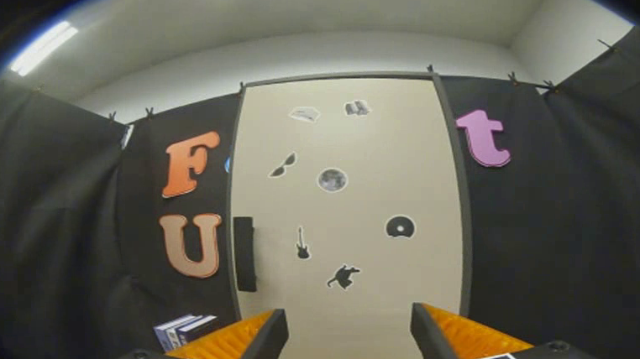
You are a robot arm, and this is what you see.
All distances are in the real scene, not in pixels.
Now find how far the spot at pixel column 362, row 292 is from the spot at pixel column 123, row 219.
48.3 inches.

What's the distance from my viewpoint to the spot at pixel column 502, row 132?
34.2 inches.

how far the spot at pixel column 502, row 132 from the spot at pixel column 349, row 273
35.1 inches.

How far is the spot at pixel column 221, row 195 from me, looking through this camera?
40.3 inches.

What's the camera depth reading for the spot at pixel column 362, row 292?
16.4 inches.

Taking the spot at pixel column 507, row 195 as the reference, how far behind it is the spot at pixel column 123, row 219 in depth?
10.0 inches.

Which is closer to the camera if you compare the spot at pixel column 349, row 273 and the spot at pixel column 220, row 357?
The spot at pixel column 220, row 357.

